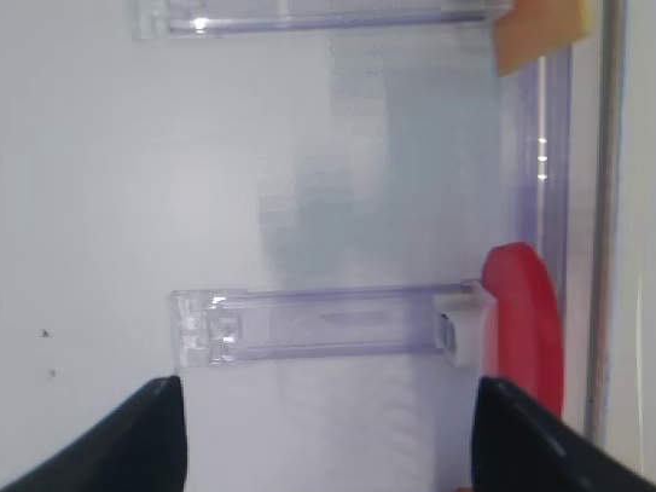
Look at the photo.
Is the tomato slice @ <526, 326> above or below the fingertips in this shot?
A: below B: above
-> B
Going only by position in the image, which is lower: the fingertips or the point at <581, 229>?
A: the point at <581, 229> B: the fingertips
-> B
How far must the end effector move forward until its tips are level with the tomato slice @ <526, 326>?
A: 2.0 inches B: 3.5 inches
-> B
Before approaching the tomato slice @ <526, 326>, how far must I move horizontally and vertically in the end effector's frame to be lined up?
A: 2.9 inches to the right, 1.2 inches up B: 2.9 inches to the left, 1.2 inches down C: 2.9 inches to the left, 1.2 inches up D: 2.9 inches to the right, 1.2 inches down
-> D
